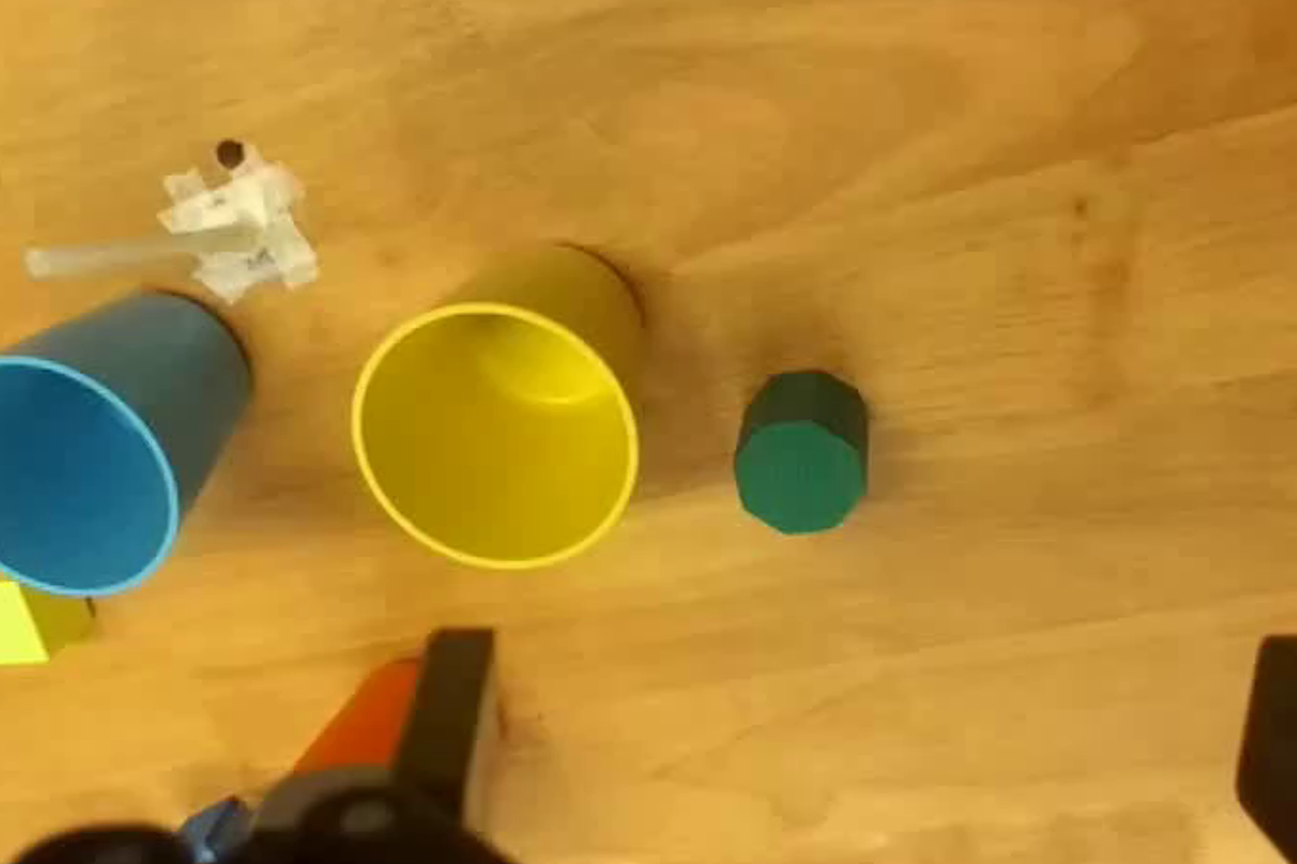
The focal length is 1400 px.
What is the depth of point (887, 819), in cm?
51.4
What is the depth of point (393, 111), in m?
0.416
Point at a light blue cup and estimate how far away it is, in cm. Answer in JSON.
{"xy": [77, 428], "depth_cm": 46.4}
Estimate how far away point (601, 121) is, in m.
0.407
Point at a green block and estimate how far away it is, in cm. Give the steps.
Pixel: (805, 418)
Edge pixels: (802, 372), (802, 533)
Apparent span = 533 - 372 = 161 px
Real span ~ 4.9 cm
Distance from the camera = focal length * real span / apparent span = 1400 * 4.9 / 161 = 42.6 cm
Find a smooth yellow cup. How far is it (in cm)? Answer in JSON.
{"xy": [493, 393], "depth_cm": 44.3}
